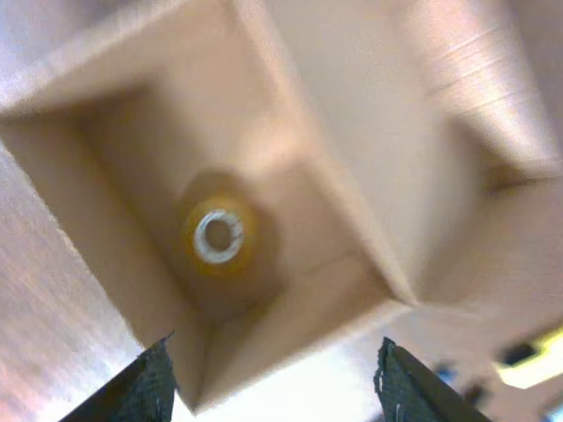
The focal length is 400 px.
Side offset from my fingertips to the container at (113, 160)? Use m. Left 0.12 m.
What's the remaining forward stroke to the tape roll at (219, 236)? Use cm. 19 cm.
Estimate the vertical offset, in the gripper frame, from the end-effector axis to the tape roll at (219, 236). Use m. Down 0.06 m.
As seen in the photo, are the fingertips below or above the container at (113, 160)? Below.
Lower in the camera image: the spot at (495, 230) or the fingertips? The fingertips.
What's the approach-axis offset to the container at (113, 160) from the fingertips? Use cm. 20 cm.
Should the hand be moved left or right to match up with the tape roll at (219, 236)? Left.
